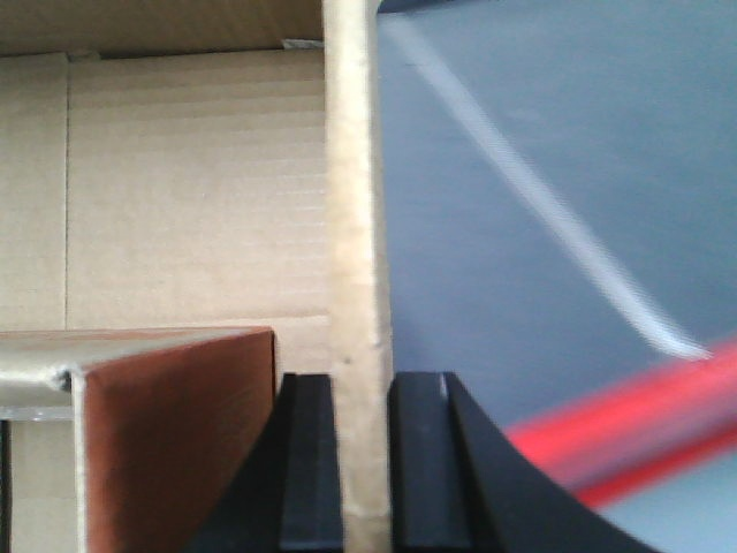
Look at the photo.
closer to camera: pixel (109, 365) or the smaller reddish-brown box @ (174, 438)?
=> Pixel (109, 365).
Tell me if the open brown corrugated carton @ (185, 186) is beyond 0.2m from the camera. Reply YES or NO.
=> YES.
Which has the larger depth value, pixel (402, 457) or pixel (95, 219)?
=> Pixel (95, 219).
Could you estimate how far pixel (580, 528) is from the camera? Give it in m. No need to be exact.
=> 0.07m.
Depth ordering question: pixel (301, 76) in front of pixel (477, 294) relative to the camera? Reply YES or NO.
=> YES.
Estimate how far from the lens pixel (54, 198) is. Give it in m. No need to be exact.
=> 0.29m.
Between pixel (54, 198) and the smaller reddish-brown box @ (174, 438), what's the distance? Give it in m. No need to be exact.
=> 0.19m.
